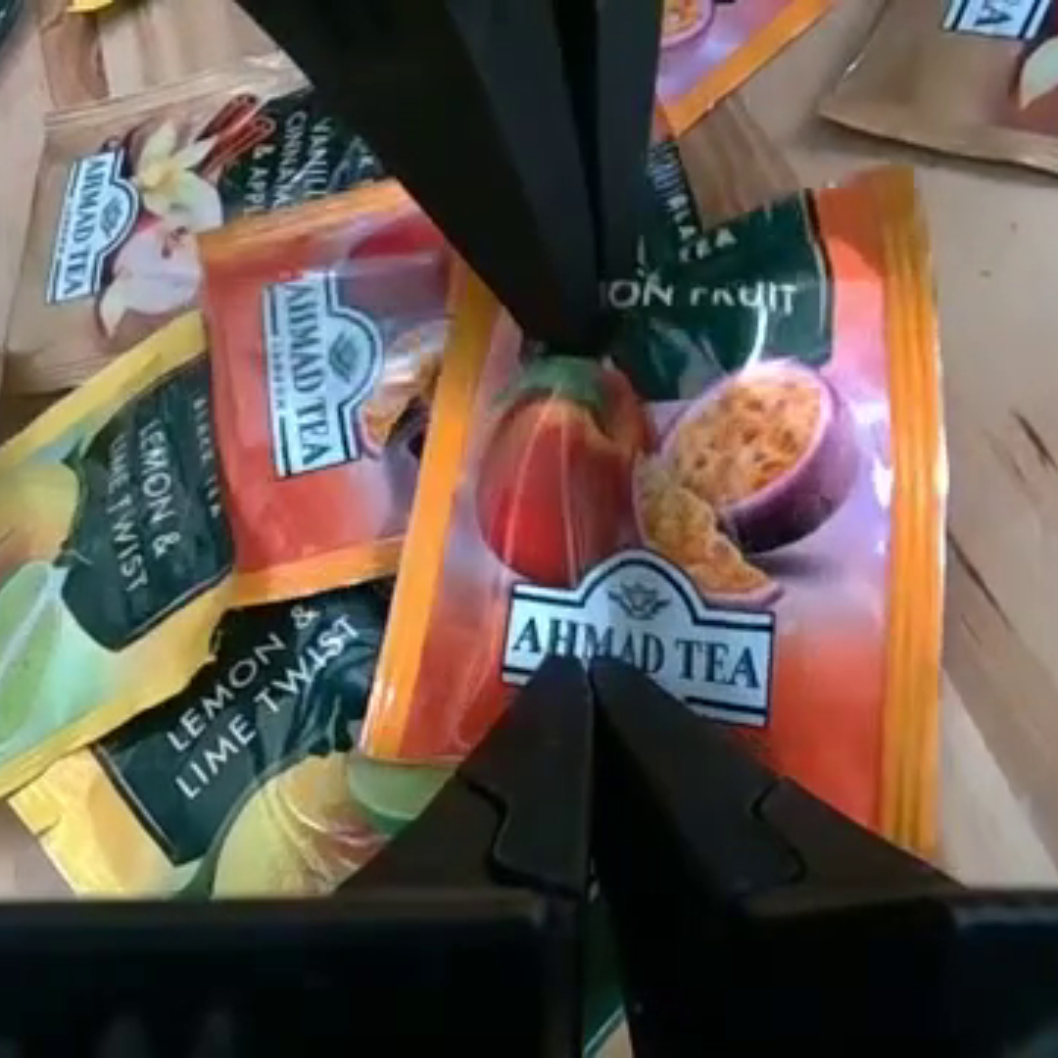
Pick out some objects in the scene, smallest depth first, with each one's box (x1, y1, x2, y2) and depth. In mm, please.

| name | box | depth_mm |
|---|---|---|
| orange tea bag packet | [361, 168, 946, 849] | 104 |
| green yellow tea packet | [9, 582, 450, 896] | 119 |
| orange tea bag packet | [200, 185, 450, 605] | 140 |
| brown tea bag packet | [6, 53, 382, 394] | 173 |

